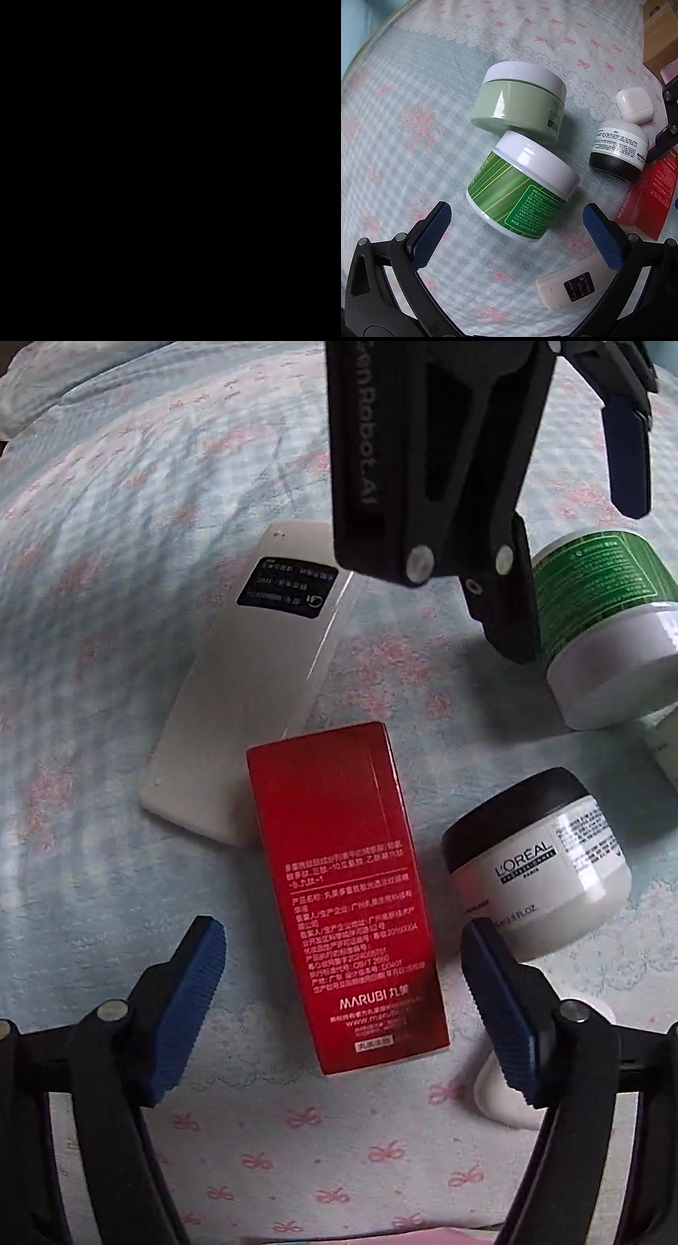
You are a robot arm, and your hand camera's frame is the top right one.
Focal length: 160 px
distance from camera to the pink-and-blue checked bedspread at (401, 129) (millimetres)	154
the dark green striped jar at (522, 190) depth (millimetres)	89
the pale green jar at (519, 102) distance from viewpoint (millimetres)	87
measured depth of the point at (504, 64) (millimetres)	91
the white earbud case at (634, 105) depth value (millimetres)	128
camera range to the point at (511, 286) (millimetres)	148
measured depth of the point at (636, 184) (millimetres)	132
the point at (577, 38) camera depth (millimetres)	143
